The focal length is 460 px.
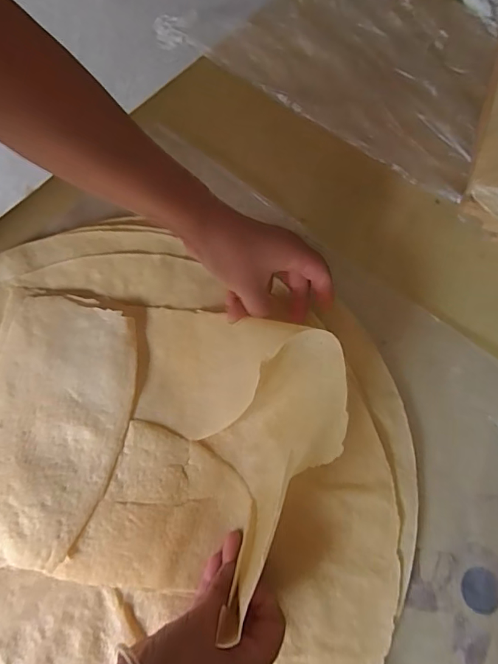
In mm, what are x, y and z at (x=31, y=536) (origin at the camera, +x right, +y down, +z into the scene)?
(-190, 172, 444)

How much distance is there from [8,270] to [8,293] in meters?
0.026

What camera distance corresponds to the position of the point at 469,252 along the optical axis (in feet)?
1.670

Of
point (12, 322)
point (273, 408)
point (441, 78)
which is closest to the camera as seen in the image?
point (273, 408)

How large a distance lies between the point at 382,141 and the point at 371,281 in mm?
178

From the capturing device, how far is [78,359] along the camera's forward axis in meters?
0.470

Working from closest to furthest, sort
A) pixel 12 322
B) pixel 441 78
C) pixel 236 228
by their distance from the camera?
pixel 236 228, pixel 12 322, pixel 441 78

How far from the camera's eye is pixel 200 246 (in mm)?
372

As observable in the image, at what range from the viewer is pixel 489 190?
0.435 meters

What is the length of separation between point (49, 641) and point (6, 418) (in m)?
0.192

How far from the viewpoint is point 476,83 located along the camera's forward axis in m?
0.536

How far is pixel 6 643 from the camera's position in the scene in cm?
45.1

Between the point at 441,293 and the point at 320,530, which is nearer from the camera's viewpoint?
the point at 320,530

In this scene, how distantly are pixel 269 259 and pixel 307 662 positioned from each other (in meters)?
0.344

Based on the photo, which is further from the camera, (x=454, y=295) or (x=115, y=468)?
(x=454, y=295)

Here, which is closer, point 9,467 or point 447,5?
point 9,467

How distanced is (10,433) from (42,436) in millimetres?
30

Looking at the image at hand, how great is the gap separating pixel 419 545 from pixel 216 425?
0.216 m

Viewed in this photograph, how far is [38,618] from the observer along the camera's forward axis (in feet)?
1.484

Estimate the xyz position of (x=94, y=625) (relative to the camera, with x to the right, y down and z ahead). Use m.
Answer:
(-0.133, 0.247, 0.450)

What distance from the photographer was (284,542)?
1.502 feet

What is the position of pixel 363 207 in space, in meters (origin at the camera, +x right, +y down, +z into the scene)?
(0.139, -0.155, 0.532)

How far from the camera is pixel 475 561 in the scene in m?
0.453
